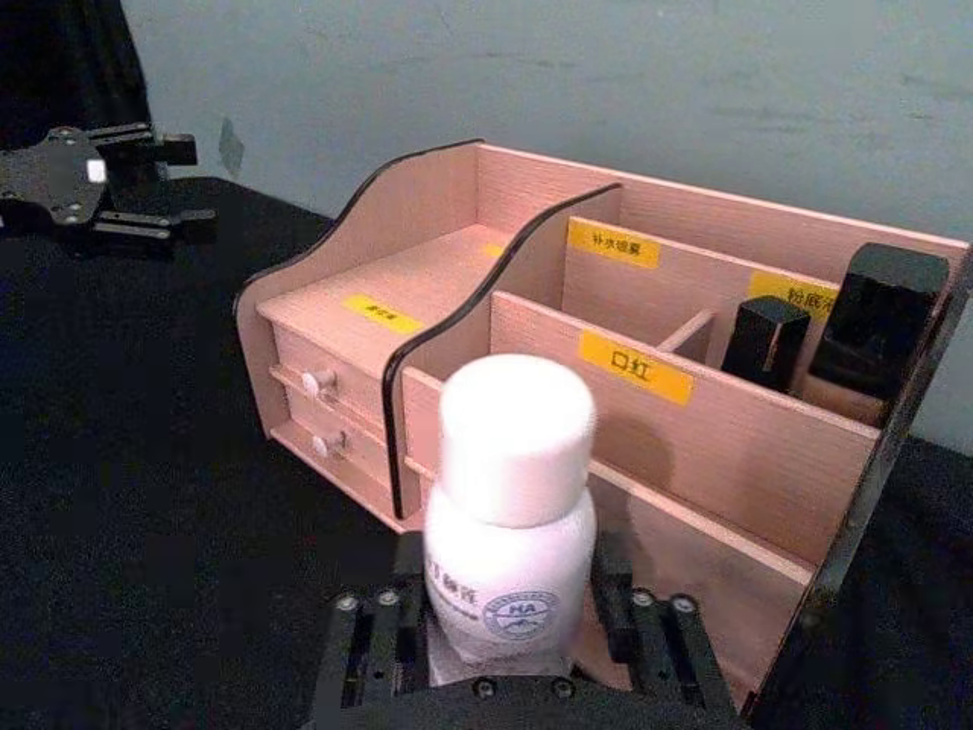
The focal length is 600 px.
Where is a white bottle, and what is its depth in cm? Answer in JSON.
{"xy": [511, 510], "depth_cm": 12.4}
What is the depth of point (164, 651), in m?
0.235
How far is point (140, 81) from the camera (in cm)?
86.2
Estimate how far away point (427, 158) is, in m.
0.361
